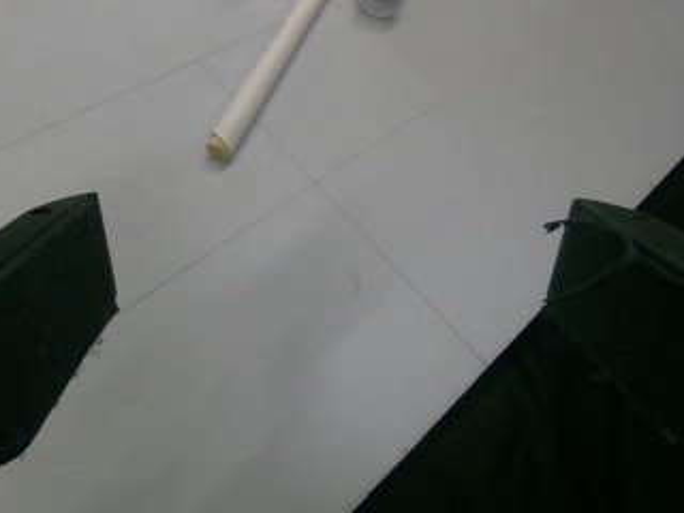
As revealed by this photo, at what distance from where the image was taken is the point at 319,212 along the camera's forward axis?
206 millimetres

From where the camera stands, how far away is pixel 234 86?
226 mm

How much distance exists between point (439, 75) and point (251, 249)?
0.151 meters

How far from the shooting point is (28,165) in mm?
183

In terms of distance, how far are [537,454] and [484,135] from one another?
0.503ft

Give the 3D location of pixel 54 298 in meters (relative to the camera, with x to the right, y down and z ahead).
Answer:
(-0.045, 0.007, 0.069)

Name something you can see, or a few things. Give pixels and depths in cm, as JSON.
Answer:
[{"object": "white stick", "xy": [263, 82], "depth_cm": 22.2}]

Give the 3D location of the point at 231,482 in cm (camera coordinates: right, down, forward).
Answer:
(-3.7, 7.6, 15.2)

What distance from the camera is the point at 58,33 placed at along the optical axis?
0.709ft

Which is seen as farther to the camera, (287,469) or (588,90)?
(588,90)

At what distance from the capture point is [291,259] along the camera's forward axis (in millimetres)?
193

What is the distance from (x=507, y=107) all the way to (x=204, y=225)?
179 millimetres

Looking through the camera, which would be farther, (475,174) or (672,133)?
(672,133)

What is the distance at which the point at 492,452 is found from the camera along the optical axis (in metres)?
0.181

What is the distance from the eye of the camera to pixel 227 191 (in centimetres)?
19.9

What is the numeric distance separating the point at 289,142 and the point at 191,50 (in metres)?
0.074

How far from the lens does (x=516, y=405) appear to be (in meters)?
0.192

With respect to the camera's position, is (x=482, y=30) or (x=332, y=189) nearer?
(x=332, y=189)
